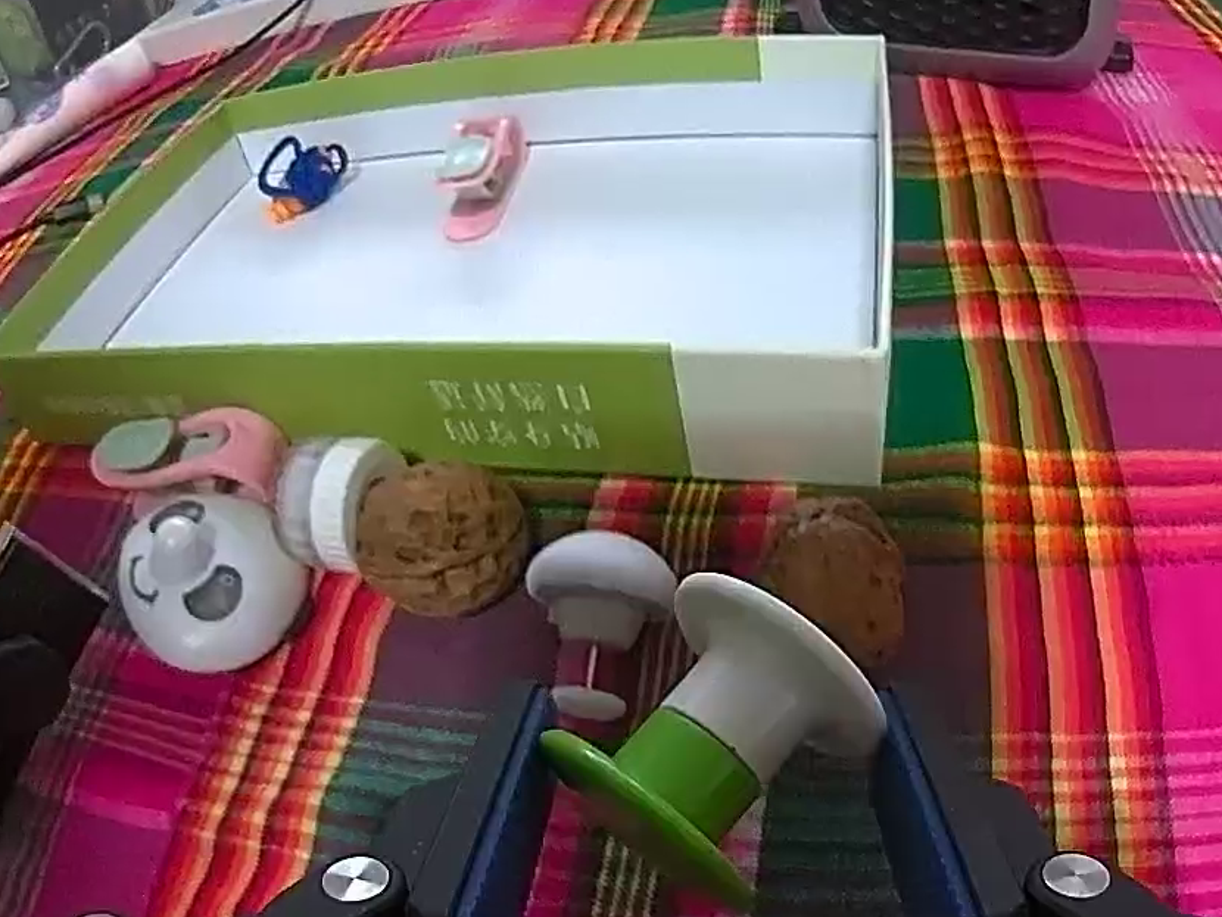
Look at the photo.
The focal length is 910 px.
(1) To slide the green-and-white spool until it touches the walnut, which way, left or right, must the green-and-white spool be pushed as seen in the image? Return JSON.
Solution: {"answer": "left"}
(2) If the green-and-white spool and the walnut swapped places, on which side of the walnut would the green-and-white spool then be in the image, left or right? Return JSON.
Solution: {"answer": "left"}
